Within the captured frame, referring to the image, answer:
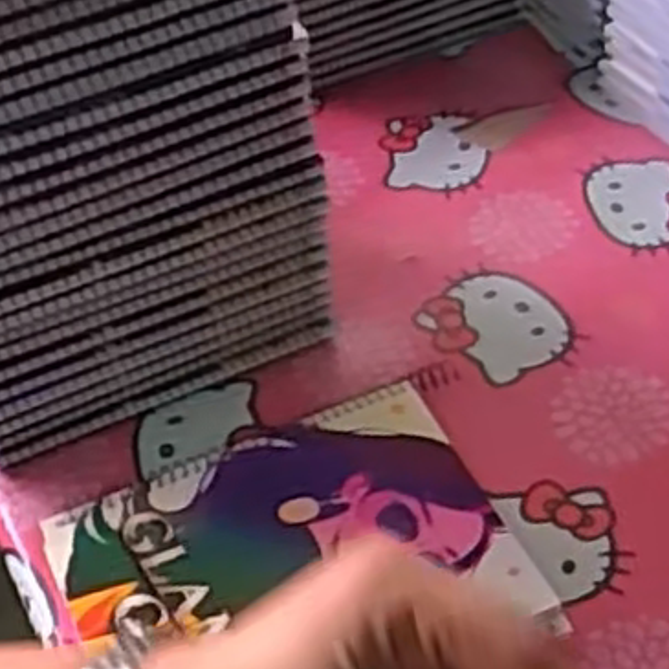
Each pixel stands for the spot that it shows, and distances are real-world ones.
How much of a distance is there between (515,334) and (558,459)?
0.293 feet

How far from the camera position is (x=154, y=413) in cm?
63.6

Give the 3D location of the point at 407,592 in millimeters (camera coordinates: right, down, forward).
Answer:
(19, 65, 305)

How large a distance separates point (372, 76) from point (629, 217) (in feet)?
0.73

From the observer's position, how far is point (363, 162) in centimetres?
77.3

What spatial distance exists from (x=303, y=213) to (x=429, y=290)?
0.12m

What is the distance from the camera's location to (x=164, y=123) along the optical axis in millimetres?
534

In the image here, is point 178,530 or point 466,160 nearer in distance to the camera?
point 178,530

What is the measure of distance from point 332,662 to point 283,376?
0.36 m

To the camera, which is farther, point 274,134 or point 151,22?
point 274,134

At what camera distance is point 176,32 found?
51.6 cm

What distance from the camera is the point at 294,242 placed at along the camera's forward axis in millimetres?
612

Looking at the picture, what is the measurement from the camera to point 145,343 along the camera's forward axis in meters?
0.61

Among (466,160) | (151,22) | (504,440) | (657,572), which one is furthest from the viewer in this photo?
(466,160)

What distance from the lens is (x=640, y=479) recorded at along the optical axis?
596mm

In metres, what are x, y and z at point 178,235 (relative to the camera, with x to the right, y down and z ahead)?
(-0.075, -0.048, 0.575)

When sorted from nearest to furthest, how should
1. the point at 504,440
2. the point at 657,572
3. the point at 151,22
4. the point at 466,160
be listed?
the point at 151,22 → the point at 657,572 → the point at 504,440 → the point at 466,160

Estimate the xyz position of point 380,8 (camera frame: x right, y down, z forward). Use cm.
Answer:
(3.2, -22.9, 82.7)

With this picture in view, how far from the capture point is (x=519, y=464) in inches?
23.79

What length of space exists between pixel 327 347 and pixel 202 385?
7.3 centimetres

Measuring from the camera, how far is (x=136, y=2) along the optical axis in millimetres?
497

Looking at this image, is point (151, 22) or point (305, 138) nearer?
point (151, 22)

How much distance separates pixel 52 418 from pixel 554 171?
13.82 inches
